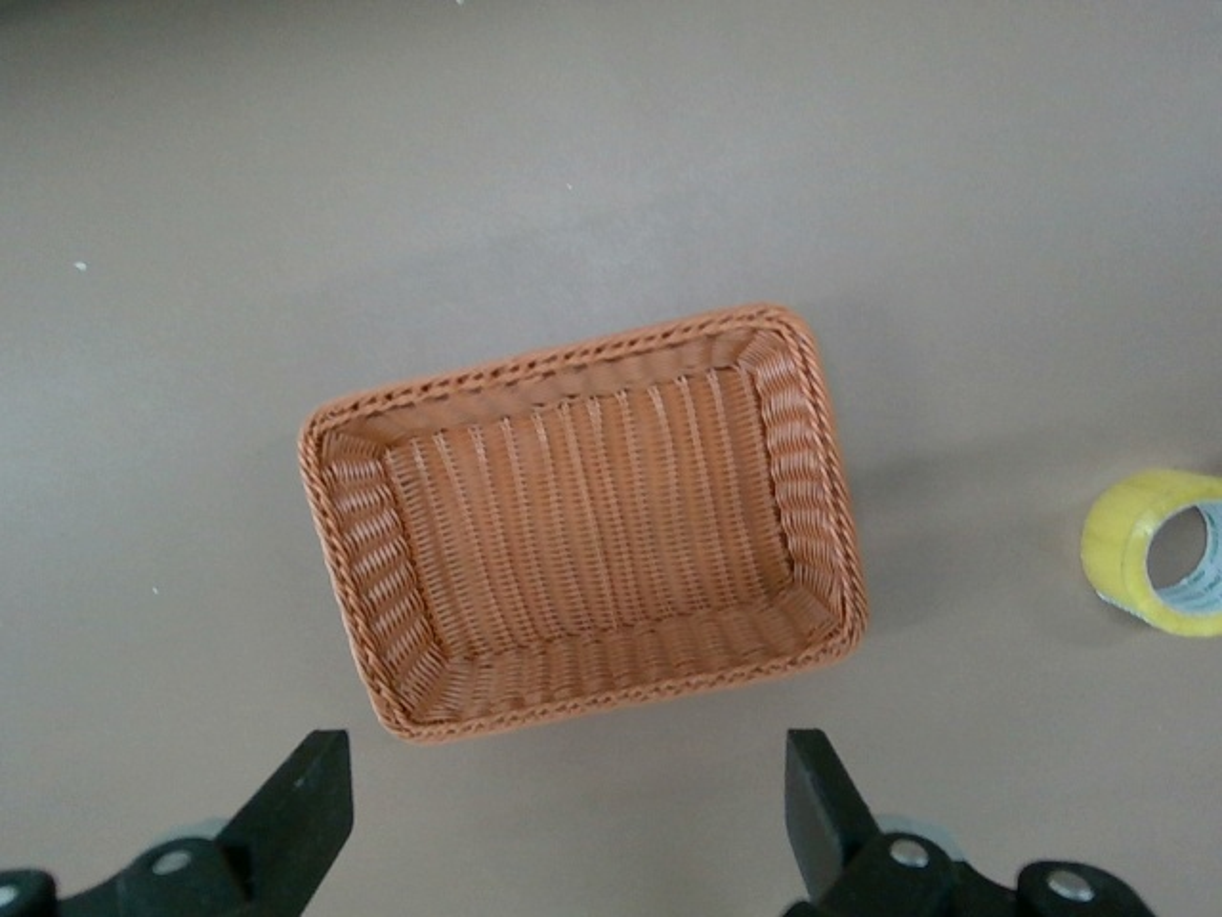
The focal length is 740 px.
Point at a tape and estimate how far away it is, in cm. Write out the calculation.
Position in the image: (1127, 516)
Endpoints: (1151, 470), (1151, 623)
Size in the image = 623 - 470 = 153 px
Actual size ≈ 10.7 cm
Distance from the camera = focal length × actual size / size in the image = 740 × 10.7 / 153 = 51.8 cm
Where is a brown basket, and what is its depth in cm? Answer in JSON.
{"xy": [600, 524], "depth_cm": 54.1}
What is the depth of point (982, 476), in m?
0.538
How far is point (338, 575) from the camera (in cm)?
48.9
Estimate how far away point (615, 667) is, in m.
0.515
